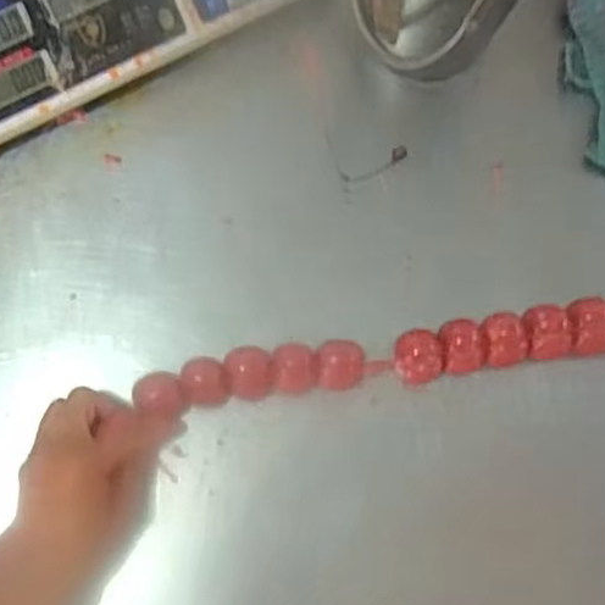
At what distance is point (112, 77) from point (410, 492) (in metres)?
0.381

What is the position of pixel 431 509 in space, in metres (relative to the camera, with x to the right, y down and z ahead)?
(0.095, 0.155, 0.571)

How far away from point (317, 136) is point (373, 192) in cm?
6.2

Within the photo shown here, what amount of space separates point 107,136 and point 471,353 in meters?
0.323

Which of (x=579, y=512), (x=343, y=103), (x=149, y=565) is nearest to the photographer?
(x=149, y=565)

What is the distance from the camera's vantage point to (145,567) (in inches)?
20.83

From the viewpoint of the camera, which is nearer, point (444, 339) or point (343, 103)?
point (444, 339)

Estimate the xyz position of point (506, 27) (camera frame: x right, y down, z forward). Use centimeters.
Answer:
(15.9, -21.3, 64.5)

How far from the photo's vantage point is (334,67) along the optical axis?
2.105 ft

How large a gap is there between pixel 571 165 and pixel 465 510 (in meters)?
0.288

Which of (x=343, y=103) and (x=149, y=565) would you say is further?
(x=343, y=103)

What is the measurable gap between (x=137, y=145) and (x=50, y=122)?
6.6 cm

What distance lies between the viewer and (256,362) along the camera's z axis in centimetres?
54.7

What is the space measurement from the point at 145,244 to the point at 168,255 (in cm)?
1.9

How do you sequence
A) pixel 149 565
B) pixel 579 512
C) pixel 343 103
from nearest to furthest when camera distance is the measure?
1. pixel 149 565
2. pixel 579 512
3. pixel 343 103

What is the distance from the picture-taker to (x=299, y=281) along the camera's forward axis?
23.51 inches

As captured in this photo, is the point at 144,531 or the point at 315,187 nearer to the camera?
the point at 144,531

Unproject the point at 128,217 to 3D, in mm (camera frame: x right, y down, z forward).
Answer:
(-135, -63, 602)

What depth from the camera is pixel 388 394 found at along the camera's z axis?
0.573 metres

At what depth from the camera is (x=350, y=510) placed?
1.843 feet

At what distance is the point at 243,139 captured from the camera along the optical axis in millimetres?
622

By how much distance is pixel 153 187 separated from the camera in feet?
2.003

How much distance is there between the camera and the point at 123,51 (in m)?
0.592
